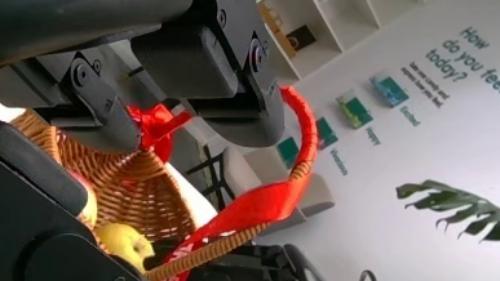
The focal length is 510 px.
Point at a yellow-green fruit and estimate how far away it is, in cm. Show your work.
Pixel: (122, 240)
Edges: (98, 227), (148, 256)
Apparent span = sqrt((148 - 98)^2 + (256 - 227)^2) = 58 px
Physical span: about 4.1 cm
Distance from the camera = focal length * physical span / apparent span = 510 * 4.1 / 58 = 36.1 cm
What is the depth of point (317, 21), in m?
4.183
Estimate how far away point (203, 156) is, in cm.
416.3
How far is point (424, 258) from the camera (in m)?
2.746
